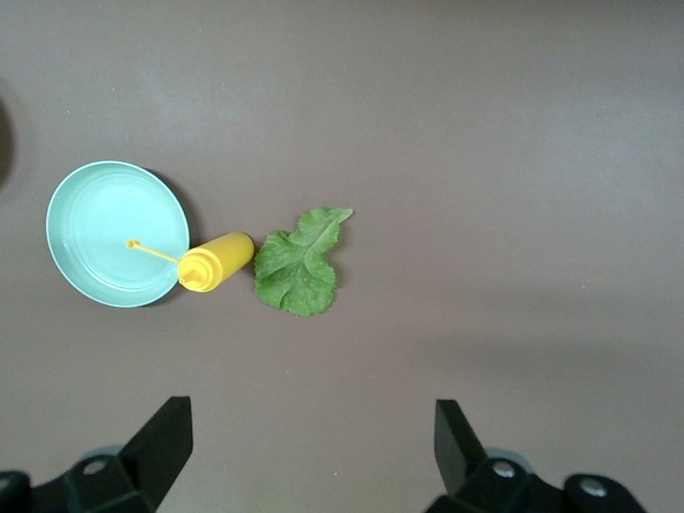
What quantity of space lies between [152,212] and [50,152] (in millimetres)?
163

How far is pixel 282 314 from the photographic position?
584 mm

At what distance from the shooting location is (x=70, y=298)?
1.964 feet

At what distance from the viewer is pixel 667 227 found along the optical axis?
530 mm

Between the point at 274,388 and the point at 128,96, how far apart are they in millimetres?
447

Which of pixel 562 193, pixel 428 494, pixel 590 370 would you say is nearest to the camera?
pixel 562 193

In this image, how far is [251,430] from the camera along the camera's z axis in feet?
2.037

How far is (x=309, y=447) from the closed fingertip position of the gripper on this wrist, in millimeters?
510

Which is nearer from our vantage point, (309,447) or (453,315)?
(453,315)

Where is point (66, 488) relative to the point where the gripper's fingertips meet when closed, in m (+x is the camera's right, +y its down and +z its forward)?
(-0.056, -0.005, -0.066)

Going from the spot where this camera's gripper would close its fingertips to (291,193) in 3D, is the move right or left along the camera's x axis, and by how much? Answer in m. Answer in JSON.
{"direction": "left", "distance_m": 0.060}

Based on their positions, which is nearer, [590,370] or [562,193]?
[562,193]

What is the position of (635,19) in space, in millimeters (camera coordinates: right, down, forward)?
(346, -284, 489)

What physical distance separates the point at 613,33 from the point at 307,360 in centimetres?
57.2

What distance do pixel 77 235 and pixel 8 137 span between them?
0.161 m

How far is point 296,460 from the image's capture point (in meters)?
0.626

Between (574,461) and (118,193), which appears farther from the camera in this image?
(574,461)

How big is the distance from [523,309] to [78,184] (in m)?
0.623

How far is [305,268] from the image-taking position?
1.821ft

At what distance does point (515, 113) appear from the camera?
515 millimetres

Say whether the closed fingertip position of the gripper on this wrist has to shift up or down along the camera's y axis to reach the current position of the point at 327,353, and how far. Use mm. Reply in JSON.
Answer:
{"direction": "down", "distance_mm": 76}

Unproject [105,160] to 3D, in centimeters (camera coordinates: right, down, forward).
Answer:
(-32.5, -13.2, 55.8)

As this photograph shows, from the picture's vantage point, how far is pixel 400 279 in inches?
22.21

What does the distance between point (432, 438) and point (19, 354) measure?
0.632m

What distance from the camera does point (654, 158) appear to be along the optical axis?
0.516m

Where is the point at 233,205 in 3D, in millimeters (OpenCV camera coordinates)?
(-150, -71, 558)

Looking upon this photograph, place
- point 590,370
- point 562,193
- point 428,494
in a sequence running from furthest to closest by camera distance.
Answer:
point 428,494
point 590,370
point 562,193
